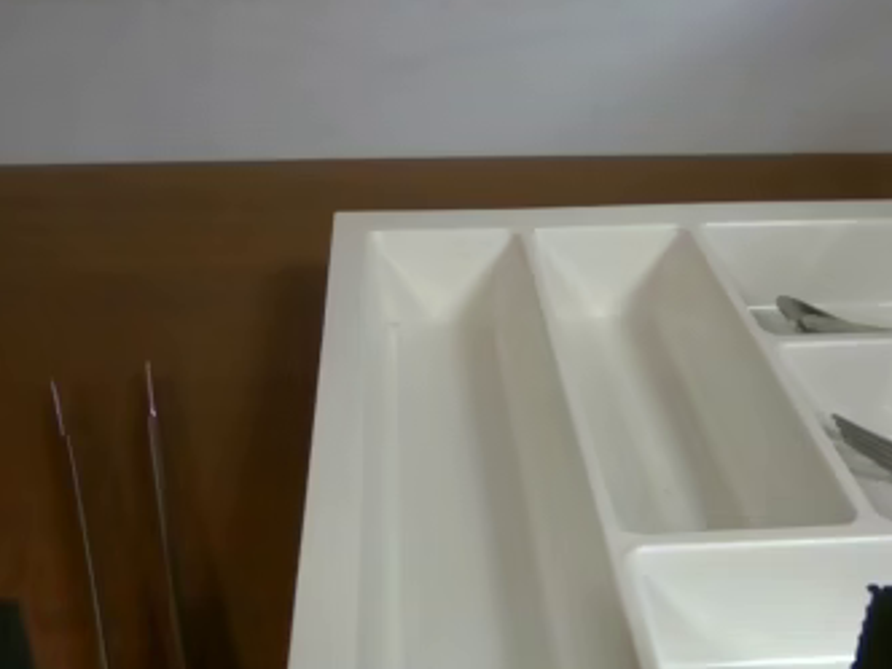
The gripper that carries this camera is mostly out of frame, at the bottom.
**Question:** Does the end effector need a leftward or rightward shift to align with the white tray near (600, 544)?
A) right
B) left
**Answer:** A) right

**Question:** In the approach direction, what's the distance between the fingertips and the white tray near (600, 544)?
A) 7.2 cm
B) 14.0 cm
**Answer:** B) 14.0 cm

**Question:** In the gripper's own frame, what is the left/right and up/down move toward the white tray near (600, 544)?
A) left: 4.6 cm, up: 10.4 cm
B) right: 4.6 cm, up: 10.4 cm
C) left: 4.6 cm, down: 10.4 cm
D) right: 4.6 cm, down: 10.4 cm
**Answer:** D) right: 4.6 cm, down: 10.4 cm

